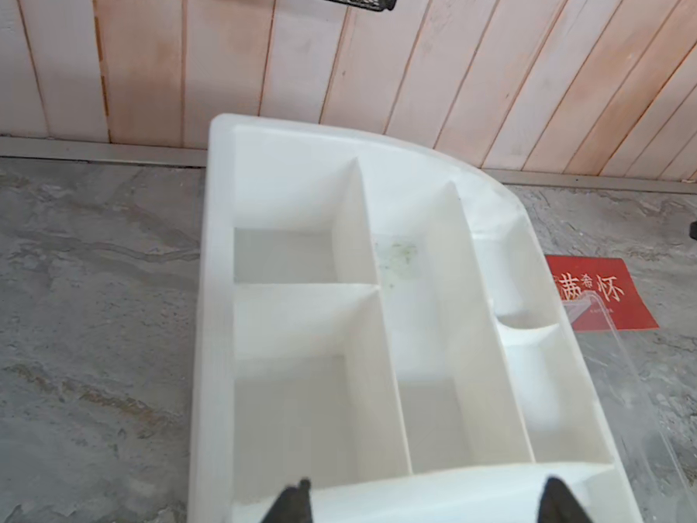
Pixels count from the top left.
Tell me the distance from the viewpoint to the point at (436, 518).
19.1 cm

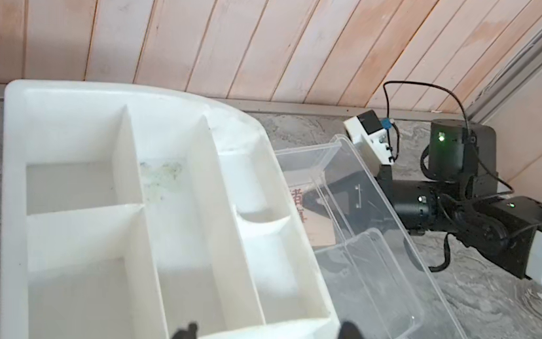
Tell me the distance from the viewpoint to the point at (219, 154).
30.1 cm

